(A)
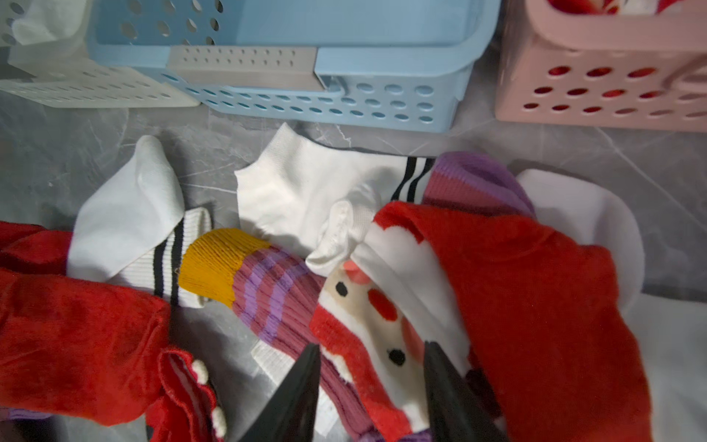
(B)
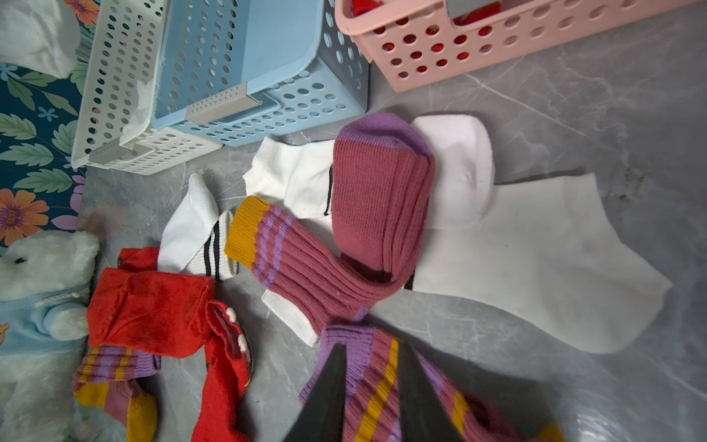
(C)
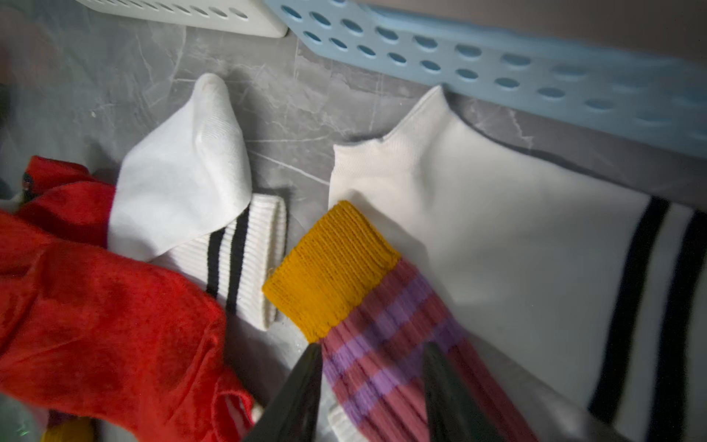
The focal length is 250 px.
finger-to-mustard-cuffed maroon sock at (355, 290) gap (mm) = 26
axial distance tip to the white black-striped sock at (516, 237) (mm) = 30
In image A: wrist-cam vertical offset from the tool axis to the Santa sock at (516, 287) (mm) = 16 up
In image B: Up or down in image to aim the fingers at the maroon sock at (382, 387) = down
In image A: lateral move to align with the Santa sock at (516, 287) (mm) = 63 to the right
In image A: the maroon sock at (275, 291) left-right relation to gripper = left
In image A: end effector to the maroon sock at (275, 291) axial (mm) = 53
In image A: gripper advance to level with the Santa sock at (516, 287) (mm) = 19
